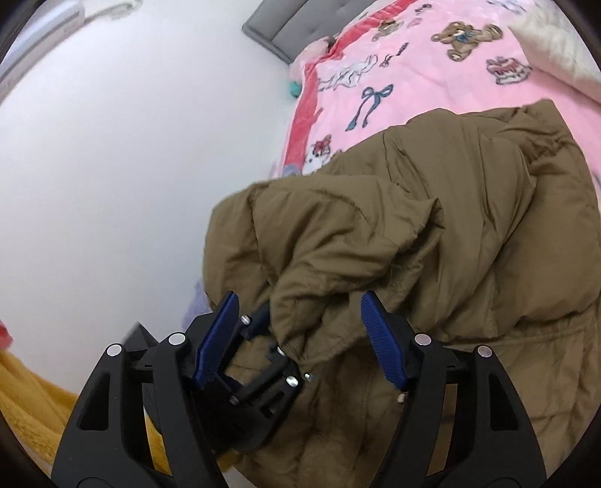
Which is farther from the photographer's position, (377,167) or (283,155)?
(283,155)

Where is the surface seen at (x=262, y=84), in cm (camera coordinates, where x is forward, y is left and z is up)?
(115.0, 22.0, 91.2)

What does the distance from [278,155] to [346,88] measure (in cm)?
53.7

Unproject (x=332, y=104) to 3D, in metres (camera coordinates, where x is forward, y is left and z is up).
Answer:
(0.691, -0.113, 0.453)

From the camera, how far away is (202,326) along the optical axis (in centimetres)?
8.2

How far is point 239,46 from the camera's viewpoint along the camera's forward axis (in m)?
1.100

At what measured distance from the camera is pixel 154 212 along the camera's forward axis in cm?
70.0

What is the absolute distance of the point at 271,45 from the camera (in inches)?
48.77

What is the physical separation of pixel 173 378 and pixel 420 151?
9.15 inches

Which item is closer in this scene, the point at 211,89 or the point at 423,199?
the point at 423,199

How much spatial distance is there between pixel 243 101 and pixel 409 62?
885 millimetres

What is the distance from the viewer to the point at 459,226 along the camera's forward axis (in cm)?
14.6

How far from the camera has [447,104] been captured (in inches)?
11.90

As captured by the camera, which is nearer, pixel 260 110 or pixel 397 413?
pixel 397 413

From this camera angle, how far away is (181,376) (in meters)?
0.057

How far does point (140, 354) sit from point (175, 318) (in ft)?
2.481

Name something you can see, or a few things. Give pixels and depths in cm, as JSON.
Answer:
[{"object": "pink printed blanket", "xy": [413, 71], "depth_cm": 40.7}]

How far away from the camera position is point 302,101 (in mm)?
923
